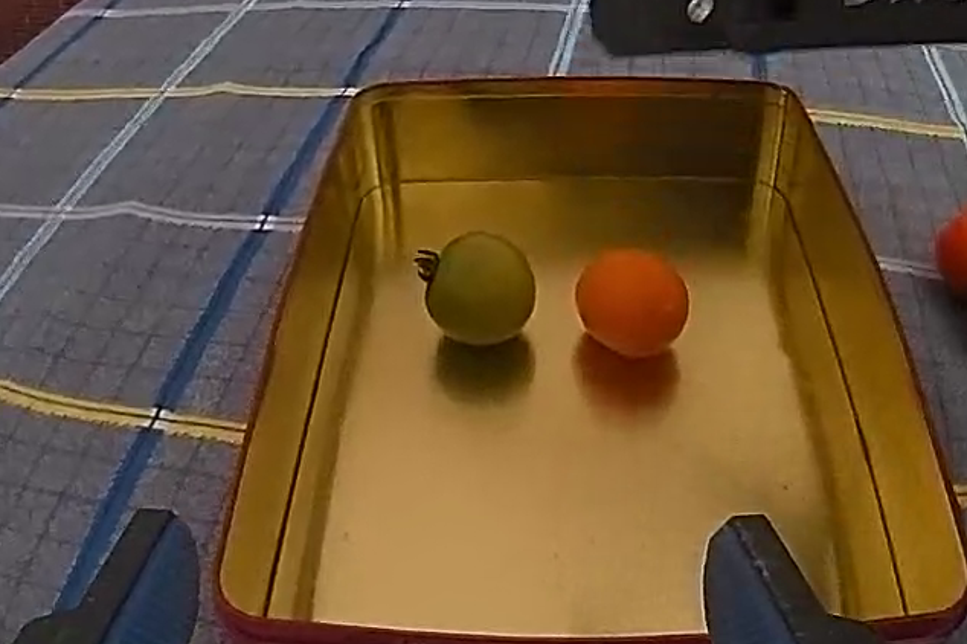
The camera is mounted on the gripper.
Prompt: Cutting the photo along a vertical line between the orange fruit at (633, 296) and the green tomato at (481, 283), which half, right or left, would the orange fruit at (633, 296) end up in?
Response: right

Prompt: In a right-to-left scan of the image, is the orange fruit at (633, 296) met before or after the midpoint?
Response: before

